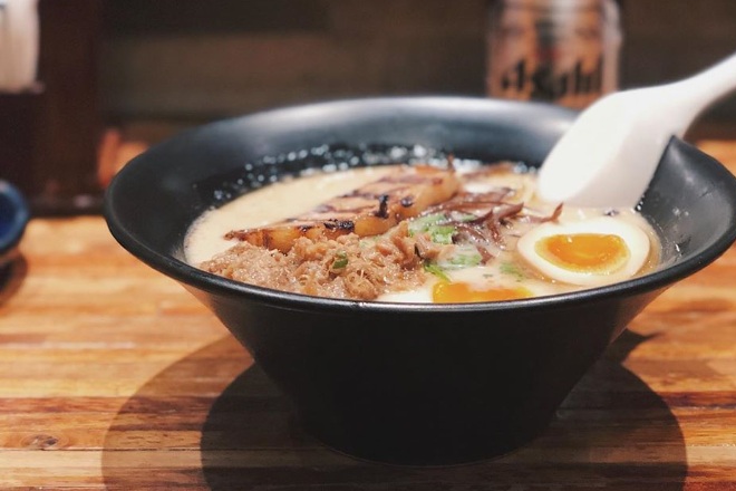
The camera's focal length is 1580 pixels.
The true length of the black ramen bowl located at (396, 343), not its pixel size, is one hundred ninety-one millimetres.
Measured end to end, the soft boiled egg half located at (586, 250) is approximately forty-six millimetres.
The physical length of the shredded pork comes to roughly seventy-nine millimetres.
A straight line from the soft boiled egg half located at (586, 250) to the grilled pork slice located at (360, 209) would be eighty-two millimetres long.
